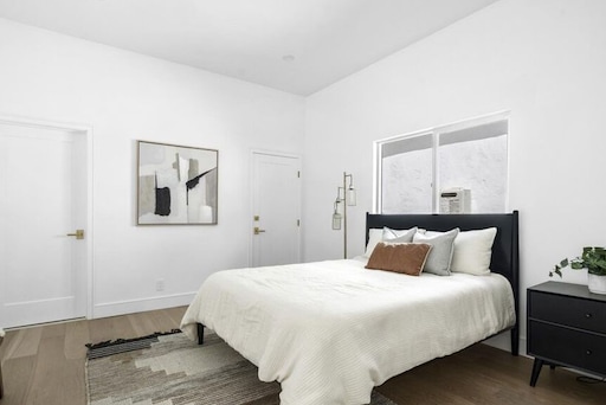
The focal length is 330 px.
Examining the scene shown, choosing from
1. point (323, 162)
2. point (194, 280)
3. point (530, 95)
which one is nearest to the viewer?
point (530, 95)

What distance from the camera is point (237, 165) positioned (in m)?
4.51

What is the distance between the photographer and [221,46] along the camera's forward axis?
12.1 feet

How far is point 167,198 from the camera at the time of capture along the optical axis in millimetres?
3897

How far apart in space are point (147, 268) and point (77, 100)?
6.45ft

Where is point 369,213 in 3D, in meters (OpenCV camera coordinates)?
(0.80, 0.14, 4.08)

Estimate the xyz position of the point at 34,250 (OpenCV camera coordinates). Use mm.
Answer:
(-2743, 490, 3217)

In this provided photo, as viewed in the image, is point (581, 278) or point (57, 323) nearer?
point (581, 278)

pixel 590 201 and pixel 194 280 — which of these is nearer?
pixel 590 201

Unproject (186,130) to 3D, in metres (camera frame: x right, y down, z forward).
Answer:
(-1.47, -0.89, 4.09)

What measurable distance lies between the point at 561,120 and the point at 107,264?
14.3 feet

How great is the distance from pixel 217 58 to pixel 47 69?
174cm

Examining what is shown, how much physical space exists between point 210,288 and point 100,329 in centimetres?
150

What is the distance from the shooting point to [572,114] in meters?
2.59

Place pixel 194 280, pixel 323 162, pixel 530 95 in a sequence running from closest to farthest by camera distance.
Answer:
1. pixel 530 95
2. pixel 194 280
3. pixel 323 162

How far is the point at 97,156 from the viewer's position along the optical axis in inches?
137

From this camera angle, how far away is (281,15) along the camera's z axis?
3.13 meters

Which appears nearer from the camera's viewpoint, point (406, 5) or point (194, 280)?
point (406, 5)

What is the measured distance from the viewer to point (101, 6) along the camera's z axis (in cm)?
292

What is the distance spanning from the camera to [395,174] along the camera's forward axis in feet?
13.1

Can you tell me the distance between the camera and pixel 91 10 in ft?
9.74

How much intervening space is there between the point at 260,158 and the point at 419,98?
7.23ft

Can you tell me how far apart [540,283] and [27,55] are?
5.00 meters
